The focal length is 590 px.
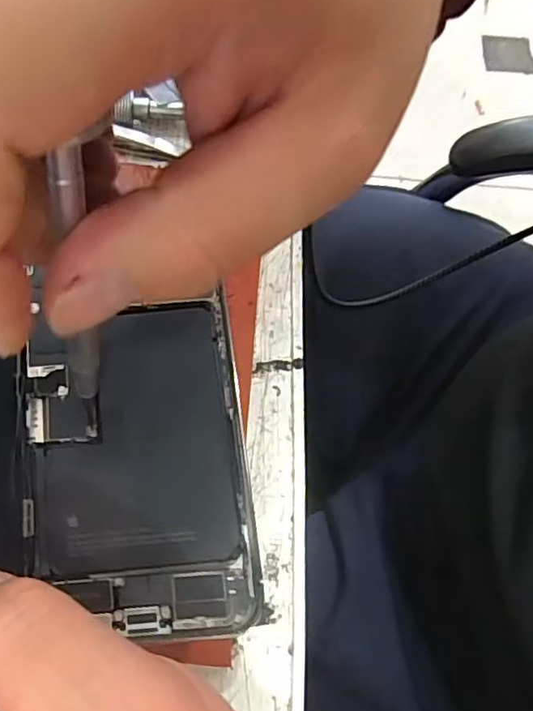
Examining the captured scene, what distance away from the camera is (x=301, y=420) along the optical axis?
9.86 inches

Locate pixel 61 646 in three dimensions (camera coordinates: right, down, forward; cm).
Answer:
(-4.0, 5.6, 10.0)

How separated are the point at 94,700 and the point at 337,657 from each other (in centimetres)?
30.8

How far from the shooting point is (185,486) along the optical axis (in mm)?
190

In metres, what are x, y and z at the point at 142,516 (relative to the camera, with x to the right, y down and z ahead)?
(-0.042, 0.054, 0.182)

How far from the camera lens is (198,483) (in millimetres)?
191

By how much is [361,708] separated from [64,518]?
0.872ft

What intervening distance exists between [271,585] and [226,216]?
158mm

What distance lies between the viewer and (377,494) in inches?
18.15

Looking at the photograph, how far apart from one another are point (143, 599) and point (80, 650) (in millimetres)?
75

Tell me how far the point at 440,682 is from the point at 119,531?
0.271m

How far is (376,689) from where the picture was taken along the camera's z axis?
0.357m

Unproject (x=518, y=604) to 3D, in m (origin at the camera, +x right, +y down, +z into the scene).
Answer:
(0.110, 0.120, 0.294)

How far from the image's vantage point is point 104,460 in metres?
0.187

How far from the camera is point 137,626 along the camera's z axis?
0.553ft

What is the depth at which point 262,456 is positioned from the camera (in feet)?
0.793

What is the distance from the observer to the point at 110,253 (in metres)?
0.108
